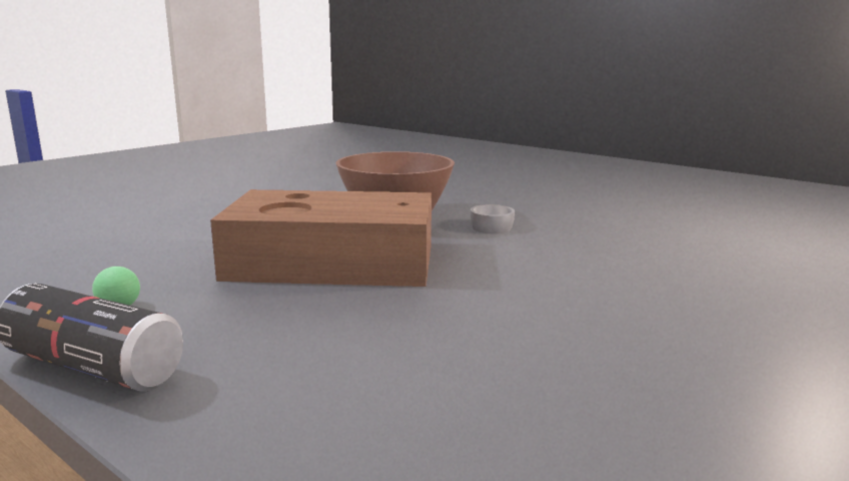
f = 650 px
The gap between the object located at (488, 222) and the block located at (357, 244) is 3.1 inches.
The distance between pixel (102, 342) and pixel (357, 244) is 10.0 inches.
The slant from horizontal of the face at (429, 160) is 73 degrees.
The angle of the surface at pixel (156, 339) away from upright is 0 degrees.
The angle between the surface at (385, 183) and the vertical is 19 degrees.
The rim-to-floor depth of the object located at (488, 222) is 0.7 inches.
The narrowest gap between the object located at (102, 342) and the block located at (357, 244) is 5.7 inches.
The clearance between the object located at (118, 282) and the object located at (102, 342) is 1.6 inches.
